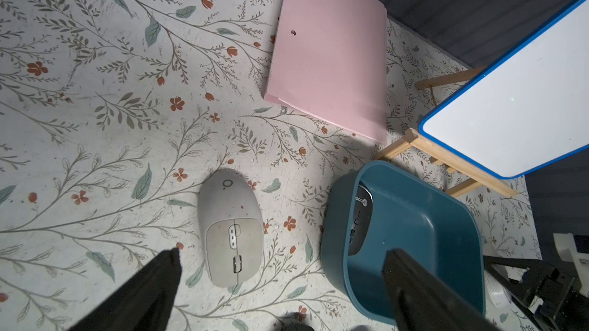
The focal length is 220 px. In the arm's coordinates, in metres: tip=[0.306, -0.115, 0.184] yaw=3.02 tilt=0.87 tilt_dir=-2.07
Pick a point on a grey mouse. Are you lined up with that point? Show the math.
Grey mouse: at (231, 228)
Going straight down, the gripper lands at: (224, 234)
Offset right in the picture: about 0.006 m
Offset up in the picture: about 0.006 m
Picture right, in the arm's axes = (cos(yaw), sin(yaw)) = (cos(3.02), sin(3.02)) = (-0.993, 0.121)
Picture up, in the arm's axes = (-sin(yaw), cos(yaw)) = (-0.121, -0.993)
Move = offset right * picture right + offset up * picture up = 0.006 * (-0.993, 0.121) + 0.006 * (-0.121, -0.993) = (-0.007, -0.005) m
Target = tip + move = (0.306, -0.115) + (-0.007, -0.005) = (0.299, -0.120) m
Length of the move = sqrt((-0.007)^2 + (-0.005)^2) = 0.009 m
Lined up (within 0.02 m)? 0.009 < 0.02, so yes
